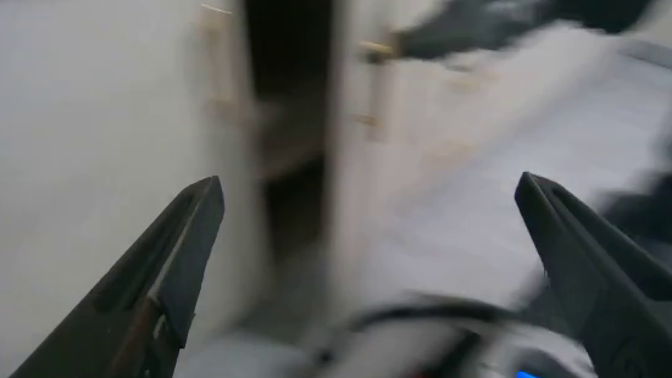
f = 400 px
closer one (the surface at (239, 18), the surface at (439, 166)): the surface at (239, 18)
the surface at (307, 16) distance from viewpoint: 534 millimetres
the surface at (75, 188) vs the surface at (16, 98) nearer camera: the surface at (16, 98)
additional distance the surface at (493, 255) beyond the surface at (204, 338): 323 millimetres
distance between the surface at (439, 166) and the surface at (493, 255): 319 millimetres
